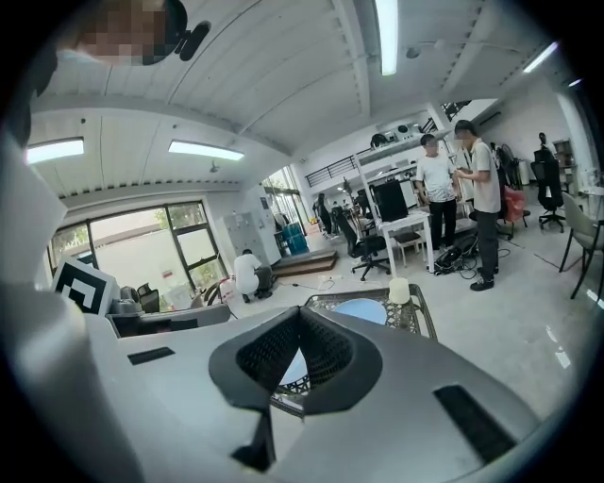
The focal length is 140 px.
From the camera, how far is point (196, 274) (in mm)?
2708

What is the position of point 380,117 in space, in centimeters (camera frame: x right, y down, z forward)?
(157.1, -240.5, 210.4)

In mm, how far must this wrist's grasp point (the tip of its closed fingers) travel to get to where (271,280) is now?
3134

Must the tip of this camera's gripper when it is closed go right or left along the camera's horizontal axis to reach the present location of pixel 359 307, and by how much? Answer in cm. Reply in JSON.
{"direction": "right", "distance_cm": 26.9}

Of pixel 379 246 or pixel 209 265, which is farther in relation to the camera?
pixel 209 265

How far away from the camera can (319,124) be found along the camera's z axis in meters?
2.347

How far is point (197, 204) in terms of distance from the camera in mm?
3024

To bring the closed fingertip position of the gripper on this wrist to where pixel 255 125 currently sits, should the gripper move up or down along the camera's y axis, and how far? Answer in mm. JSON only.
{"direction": "up", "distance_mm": 1854}

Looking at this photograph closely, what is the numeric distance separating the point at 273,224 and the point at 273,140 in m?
2.959

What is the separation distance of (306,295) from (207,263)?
246.9cm

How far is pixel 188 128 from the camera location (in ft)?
4.244

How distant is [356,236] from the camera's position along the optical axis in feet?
7.303

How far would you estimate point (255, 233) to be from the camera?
11.783 ft

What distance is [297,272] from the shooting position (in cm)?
312.5

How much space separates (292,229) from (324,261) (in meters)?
1.782

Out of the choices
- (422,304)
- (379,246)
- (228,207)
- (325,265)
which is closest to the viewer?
(422,304)

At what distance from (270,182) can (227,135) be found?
12.520 feet

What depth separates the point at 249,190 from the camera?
4303 millimetres

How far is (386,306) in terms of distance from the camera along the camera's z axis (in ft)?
1.809

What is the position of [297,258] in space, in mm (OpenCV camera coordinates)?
(-103, 517, 3735)

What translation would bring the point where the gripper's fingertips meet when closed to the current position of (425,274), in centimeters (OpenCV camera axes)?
(155.8, 39.5, 132.9)

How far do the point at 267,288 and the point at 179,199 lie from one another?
2.723 m

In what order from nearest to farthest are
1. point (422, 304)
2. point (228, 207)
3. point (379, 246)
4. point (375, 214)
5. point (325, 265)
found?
point (422, 304) → point (379, 246) → point (375, 214) → point (325, 265) → point (228, 207)

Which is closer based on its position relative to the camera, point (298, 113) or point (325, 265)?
point (298, 113)

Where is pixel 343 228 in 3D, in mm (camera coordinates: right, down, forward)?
(610, -143, 2053)

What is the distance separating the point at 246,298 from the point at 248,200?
2.930 metres

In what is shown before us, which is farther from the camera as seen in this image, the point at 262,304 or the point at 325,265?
the point at 325,265
